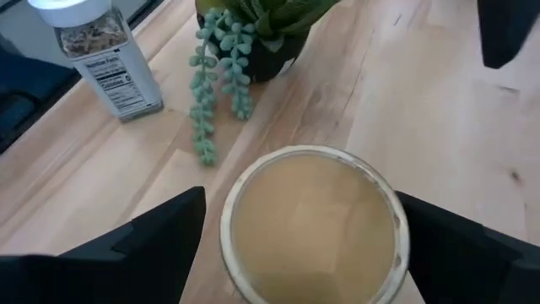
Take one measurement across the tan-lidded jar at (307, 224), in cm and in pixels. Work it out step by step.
True size ~ 5.8 cm
Opposite edges: (219, 224), (407, 224)
Apparent size = 407 - 219 = 188 px
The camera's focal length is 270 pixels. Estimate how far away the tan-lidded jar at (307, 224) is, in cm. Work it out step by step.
Distance from the camera = focal length * true size / apparent size = 270 * 5.8 / 188 = 8.3 cm
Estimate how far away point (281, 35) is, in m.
0.204
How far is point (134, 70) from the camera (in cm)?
20.9
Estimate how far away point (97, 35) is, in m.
0.178
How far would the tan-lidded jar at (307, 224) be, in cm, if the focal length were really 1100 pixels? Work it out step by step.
Distance from the camera = focal length * true size / apparent size = 1100 * 5.8 / 188 = 33.9 cm
